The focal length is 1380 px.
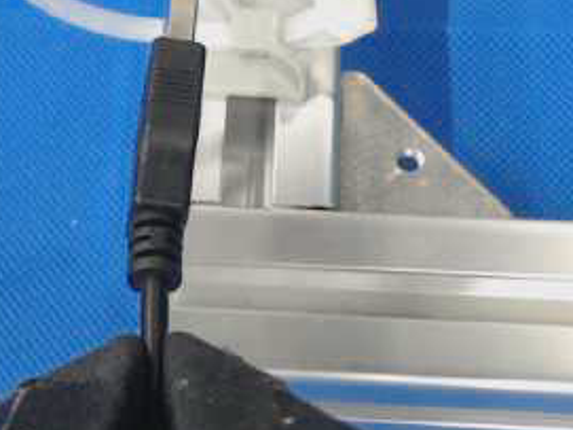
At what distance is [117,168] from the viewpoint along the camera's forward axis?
259 mm

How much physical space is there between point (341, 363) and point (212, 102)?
51 mm

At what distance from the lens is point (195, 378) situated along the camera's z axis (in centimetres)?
13.0

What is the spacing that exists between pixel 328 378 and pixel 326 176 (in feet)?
0.113

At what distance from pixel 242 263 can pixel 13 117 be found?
6.8cm

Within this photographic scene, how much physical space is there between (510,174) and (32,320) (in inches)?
3.63

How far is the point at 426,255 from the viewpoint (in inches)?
8.75

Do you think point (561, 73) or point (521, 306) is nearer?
point (521, 306)

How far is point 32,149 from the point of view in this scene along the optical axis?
261mm

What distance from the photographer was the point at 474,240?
0.223 meters

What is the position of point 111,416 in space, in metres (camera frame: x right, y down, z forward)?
(-0.015, 0.017, 0.116)

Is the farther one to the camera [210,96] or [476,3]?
[476,3]

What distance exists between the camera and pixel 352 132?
23.8 centimetres

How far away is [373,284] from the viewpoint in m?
0.221

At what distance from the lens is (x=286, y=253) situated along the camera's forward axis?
222mm

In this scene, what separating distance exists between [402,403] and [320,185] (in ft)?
0.123

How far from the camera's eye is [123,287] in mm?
247

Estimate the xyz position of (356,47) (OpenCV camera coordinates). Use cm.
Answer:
(1.3, -3.3, 27.4)

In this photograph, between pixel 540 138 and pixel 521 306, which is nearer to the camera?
pixel 521 306

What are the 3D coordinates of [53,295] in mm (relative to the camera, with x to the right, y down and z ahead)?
(-42, 14, 246)

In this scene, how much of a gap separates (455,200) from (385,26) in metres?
0.056
